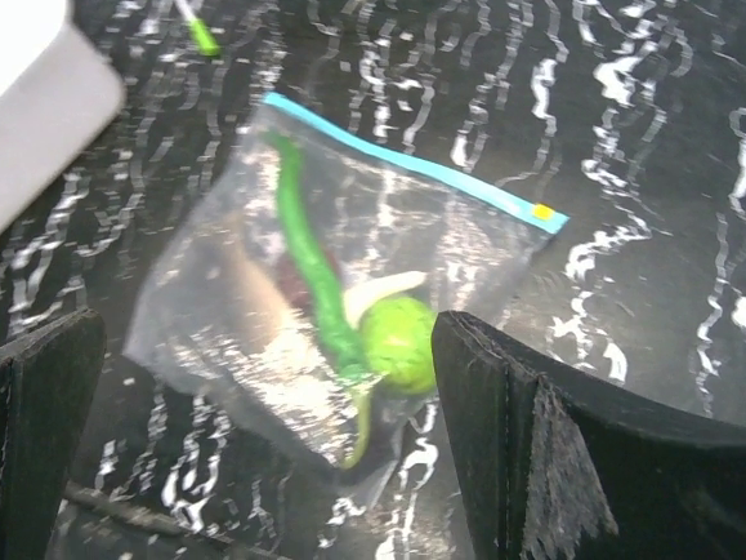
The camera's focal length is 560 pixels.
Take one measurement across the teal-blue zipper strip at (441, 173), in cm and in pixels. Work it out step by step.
True size ≈ 27.5 cm
Edges: (266, 98), (562, 225)
Apparent size = √((562 − 266)² + (225 − 98)²) = 322 px
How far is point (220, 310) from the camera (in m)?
0.467
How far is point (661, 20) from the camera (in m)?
0.433
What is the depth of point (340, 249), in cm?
46.1
